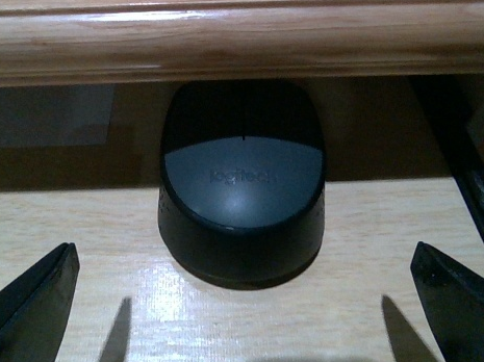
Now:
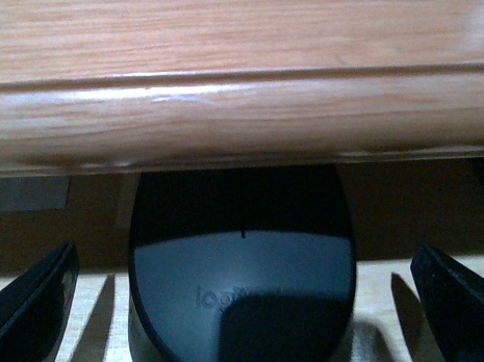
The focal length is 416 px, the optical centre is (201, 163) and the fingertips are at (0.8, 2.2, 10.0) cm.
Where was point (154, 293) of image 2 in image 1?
[180, 177]
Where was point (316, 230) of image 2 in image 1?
[297, 139]
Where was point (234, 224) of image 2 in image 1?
[238, 132]
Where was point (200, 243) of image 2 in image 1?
[213, 145]
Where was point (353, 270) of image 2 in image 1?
[323, 167]
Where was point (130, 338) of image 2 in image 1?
[160, 221]
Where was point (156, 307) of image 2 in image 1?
[181, 184]
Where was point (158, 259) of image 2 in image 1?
[183, 156]
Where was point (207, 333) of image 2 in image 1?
[217, 197]
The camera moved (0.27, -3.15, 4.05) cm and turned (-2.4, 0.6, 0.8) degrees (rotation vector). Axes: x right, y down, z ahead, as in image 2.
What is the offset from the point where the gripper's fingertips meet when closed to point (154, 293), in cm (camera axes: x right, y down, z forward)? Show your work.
Same point in image 1: (180, 177)
Lens distortion: small
Without the rotation = (180, 177) rotated by (2.4, -0.6, -0.8) degrees = (176, 160)
Shift in y = 160 − 293 = -133 px
Pixels from centre = 160 − 163 = -3 px
Depth = (focal length × move down − pixels from centre × move ahead) ÷ shift = (416 × (-3.15) − (-3) × 4.05) ÷ (-133) = (-1310.4 − (-12.15)) ÷ (-133) = -1298.25 ÷ (-133) = 9.8 cm
Right of the camera = (x − centre x) × depth ÷ focal length = (154 − 201) × 9.8 ÷ 416 = -1.1 cm
Down from the camera = (y − centre y) × depth ÷ focal length = (293 − 163) × 9.8 ÷ 416 = 3.1 cm
Offset = (right, down, depth) − fingertips = (-1.1, 3.1, 9.8) − (0.8, 2.2, 10.0) = (-1.9, 0.9, -0.2) cm
Would the fingertips close on that exact spot? yes
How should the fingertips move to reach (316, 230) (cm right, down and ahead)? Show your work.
Same point in image 1: (297, 139)
Lens distortion: small
Without the rotation = (297, 139) rotated by (2.4, -0.6, -0.8) degrees = (292, 120)
Shift in y = 120 − 230 = -110 px
Pixels from centre = 120 − 163 = -43 px
Depth = (focal length × move down − pixels from centre × move ahead) ÷ shift = (416 × (-3.15) − (-43) × 4.05) ÷ (-110) = (-1310.4 − (-174.15)) ÷ (-110) = -1136.25 ÷ (-110) = 10.3 cm
Right of the camera = (x − centre x) × depth ÷ focal length = (316 − 201) × 10.3 ÷ 416 = 2.8 cm
Down from the camera = (y − centre y) × depth ÷ focal length = (230 − 163) × 10.3 ÷ 416 = 1.7 cm
Offset = (right, down, depth) − fingertips = (2.8, 1.7, 10.3) − (0.8, 2.2, 10.0) = (2.0, -0.5, 0.3) cm
Would the fingertips close on that exact spot? maybe
